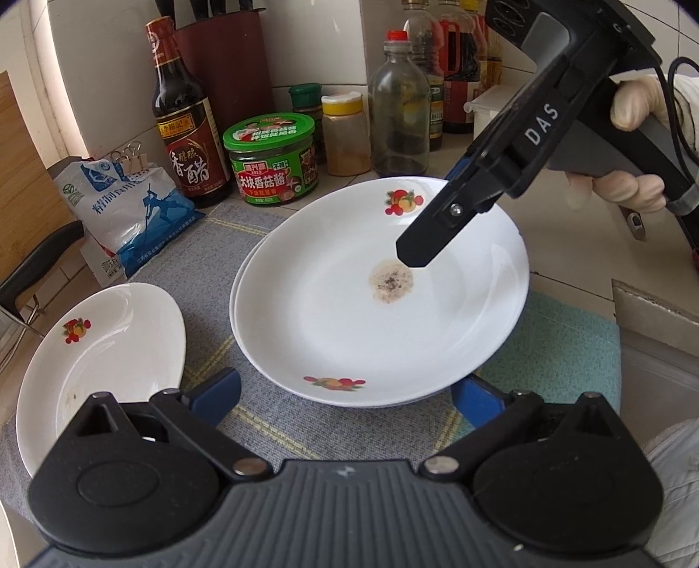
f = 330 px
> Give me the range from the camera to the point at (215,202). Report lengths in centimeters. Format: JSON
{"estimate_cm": 36.7}
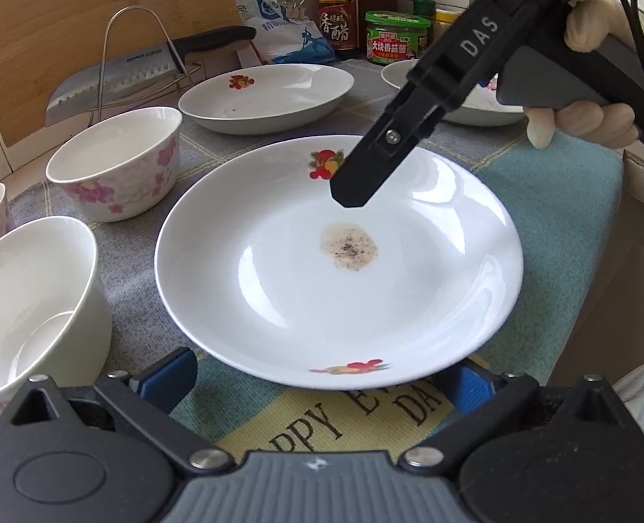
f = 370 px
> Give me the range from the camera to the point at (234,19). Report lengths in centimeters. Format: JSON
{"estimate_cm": 42.6}
